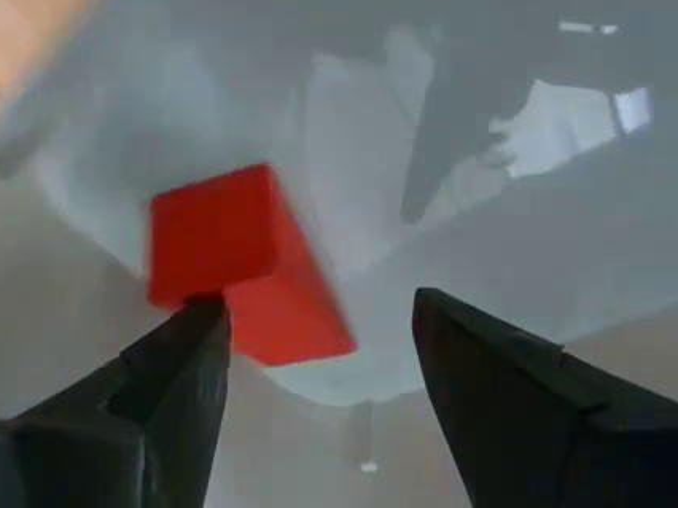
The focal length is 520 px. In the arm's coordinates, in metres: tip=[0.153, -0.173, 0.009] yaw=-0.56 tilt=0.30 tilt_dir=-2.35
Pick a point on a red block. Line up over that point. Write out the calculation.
Red block: at (241, 261)
Spot straight below the gripper: (330, 245)
Gap right in the picture ≈ -0.019 m
Gap up in the picture ≈ 0.012 m (as if seen from straight overhead; perspective puts the point's pixel below the landing spot)
Picture right, in the arm's axes = (cos(yaw), sin(yaw)) = (cos(-0.56), sin(-0.56)) = (0.847, -0.531)
Picture up, in the arm's axes = (-sin(yaw), cos(yaw)) = (0.531, 0.847)
Move = gap right × picture right + gap up × picture up = -0.019 × (0.847, -0.531) + 0.012 × (0.531, 0.847) = (-0.010, 0.020) m
New position = tip + move = (0.153, -0.173) + (-0.010, 0.020) = (0.143, -0.153) m
Distance to move = √((-0.010)² + 0.020²) = 0.022 m
Lined up already (within 0.02 m)? 0.022 ≥ 0.02, so no
